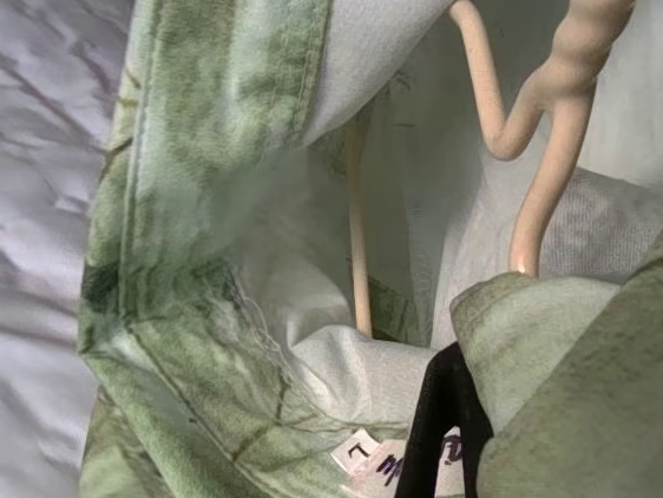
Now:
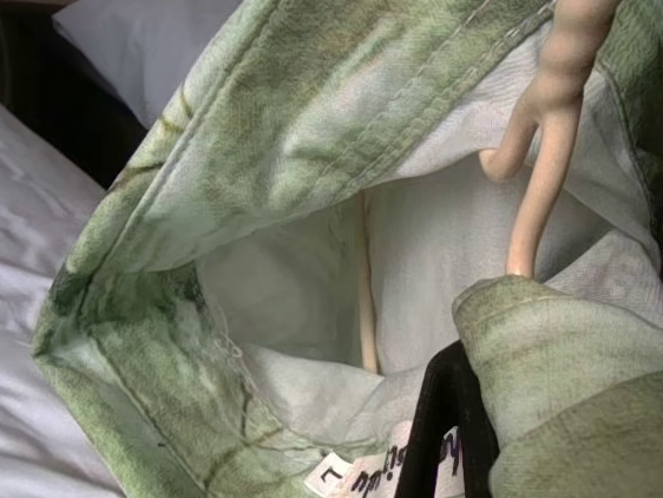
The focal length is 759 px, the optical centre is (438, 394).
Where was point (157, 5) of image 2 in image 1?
out of view
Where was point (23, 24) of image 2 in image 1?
out of view
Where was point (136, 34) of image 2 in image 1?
out of view
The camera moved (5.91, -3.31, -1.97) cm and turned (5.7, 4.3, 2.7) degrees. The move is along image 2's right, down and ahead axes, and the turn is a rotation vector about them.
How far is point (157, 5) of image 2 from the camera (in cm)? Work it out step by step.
In image 1: out of view, so can't triangulate
Depth by eye ≈ 135.7 cm
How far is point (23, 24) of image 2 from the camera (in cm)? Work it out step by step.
In image 1: out of view, so can't triangulate
Depth by eye ≈ 140.3 cm
